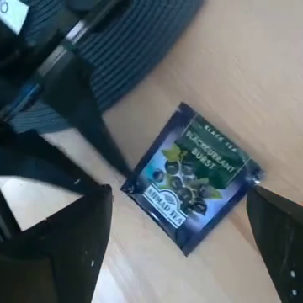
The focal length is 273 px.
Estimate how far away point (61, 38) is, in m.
0.126
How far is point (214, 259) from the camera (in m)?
0.156
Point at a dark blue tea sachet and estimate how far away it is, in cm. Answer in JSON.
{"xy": [191, 175], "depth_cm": 15.8}
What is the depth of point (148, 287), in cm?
17.6
